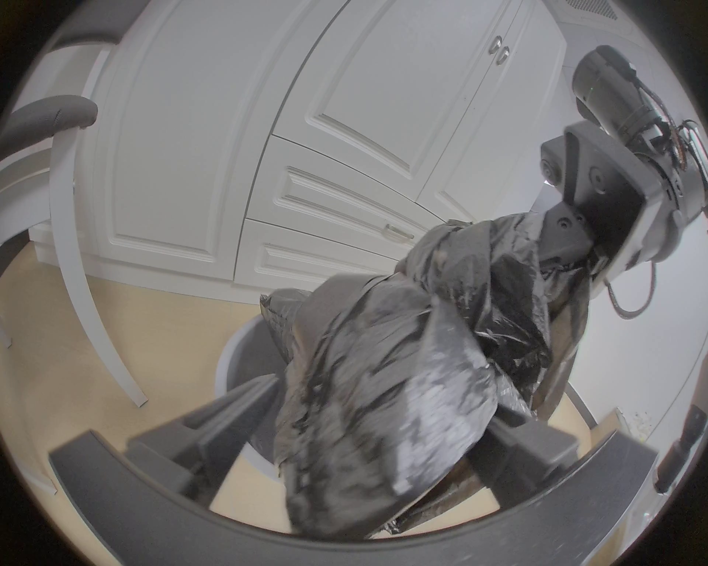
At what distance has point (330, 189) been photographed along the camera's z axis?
40.6 centimetres

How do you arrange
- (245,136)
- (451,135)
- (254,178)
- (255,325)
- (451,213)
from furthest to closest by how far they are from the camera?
(451,213) → (451,135) → (254,178) → (245,136) → (255,325)

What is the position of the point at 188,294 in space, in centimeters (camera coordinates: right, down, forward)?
(-45.7, 2.9, 43.1)

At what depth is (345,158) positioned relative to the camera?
371 mm

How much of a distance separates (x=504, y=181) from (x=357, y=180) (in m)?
0.606

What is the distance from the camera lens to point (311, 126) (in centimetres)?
30.7

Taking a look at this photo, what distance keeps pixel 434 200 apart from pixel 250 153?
495 mm

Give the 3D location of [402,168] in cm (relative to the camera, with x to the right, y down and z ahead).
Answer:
(12.7, -28.9, 42.7)

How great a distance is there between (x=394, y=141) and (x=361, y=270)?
0.369 meters

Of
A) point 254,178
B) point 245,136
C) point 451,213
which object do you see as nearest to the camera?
point 245,136

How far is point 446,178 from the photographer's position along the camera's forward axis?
18.95 inches

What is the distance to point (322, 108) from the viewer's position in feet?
0.953

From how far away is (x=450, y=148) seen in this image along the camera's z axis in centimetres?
42.3

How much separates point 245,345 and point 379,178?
442 mm

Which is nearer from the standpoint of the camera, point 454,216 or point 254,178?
point 254,178

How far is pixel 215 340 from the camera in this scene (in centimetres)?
38.8

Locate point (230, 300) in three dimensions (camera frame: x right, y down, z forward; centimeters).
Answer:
(-35.1, 4.6, 49.5)

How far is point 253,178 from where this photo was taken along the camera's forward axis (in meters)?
0.333

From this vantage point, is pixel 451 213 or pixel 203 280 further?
pixel 451 213

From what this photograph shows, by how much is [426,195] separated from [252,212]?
1.498 ft

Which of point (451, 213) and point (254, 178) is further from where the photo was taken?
point (451, 213)

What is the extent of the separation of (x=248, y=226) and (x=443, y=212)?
56.1 centimetres

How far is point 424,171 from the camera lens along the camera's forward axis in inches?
17.74
